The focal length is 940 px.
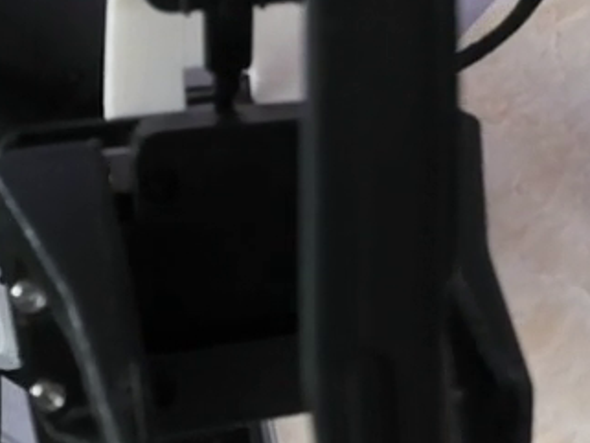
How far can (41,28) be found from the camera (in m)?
0.255

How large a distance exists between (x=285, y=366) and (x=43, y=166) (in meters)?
0.067

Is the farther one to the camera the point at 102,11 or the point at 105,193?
the point at 102,11

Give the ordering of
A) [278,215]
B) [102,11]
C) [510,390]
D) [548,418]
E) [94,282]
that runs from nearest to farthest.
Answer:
[510,390] → [94,282] → [278,215] → [102,11] → [548,418]

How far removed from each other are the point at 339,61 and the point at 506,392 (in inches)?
2.90

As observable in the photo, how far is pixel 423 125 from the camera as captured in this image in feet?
0.236

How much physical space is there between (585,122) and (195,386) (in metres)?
0.354

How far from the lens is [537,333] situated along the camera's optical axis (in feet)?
1.368

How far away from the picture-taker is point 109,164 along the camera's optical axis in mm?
180

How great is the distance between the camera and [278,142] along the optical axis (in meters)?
0.187

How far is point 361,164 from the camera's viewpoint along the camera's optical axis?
2.83 inches

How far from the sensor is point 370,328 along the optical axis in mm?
71

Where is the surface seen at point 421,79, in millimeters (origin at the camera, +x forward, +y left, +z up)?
(72, -10, 11)

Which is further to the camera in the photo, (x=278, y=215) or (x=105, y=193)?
(x=278, y=215)

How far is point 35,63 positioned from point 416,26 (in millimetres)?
203

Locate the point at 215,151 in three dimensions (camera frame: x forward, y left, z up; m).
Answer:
(0.185, 0.016, 0.014)

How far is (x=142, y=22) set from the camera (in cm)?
25.5

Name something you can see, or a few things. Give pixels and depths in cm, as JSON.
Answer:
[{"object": "phone case", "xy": [379, 239], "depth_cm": 7.2}]
